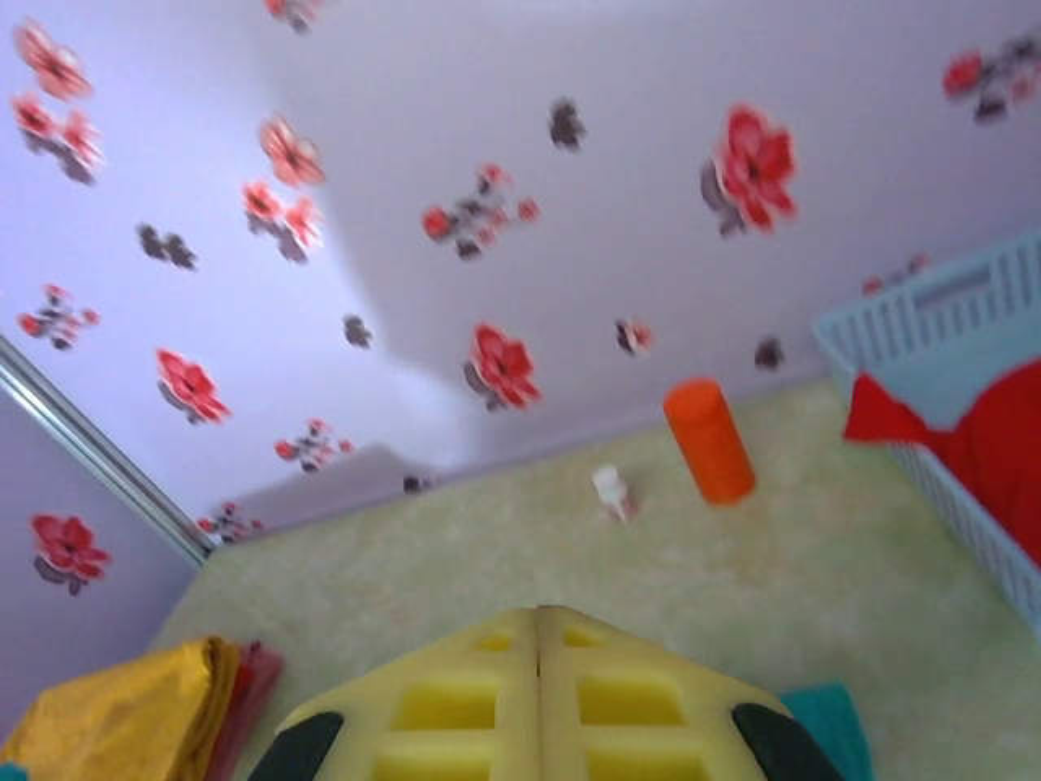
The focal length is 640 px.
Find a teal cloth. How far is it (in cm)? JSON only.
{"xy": [825, 708], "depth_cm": 39.1}
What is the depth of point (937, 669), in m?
0.390
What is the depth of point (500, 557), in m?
0.656
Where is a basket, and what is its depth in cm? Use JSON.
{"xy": [940, 334], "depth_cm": 58.2}
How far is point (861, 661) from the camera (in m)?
0.415
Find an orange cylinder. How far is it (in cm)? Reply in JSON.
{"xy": [700, 415], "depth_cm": 52.0}
